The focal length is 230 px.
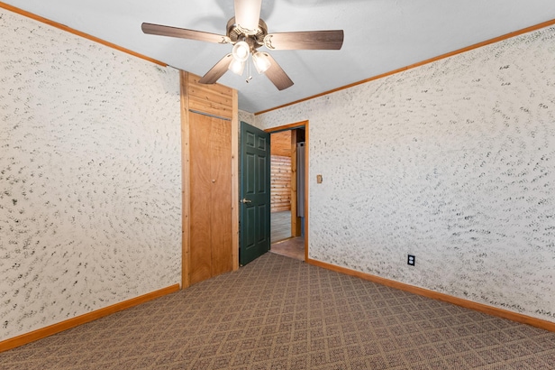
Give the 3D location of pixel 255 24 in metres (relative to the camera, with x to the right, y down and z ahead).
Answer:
(-0.13, -0.92, 1.30)

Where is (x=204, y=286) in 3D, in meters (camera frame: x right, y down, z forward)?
(-0.83, 1.16, 2.59)

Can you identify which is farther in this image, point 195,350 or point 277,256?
point 277,256

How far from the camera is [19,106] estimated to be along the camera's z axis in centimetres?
161

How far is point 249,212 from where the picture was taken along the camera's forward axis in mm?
3345

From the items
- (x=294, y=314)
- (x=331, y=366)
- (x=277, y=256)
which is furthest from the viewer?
(x=277, y=256)

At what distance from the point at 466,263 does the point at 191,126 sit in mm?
3169

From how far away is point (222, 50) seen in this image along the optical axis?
6.97 feet

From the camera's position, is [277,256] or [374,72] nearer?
[374,72]

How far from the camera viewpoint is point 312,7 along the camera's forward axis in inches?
63.2

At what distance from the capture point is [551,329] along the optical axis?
1.82 meters

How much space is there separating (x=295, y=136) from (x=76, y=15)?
383 cm

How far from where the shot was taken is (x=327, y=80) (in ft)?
9.21

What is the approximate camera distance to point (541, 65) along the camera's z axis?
186cm

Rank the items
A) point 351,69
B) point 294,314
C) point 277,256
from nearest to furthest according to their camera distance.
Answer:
point 294,314, point 351,69, point 277,256

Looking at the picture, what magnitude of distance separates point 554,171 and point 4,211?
411cm

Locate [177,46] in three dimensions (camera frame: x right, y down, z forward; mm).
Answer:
(-921, -1278, 2071)

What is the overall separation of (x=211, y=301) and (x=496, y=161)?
2.94 metres

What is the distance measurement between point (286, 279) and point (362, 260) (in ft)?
3.18

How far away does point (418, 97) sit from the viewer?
244 cm

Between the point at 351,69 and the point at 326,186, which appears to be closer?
the point at 351,69

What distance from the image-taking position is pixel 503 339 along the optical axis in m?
1.73

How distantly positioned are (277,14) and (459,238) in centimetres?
254
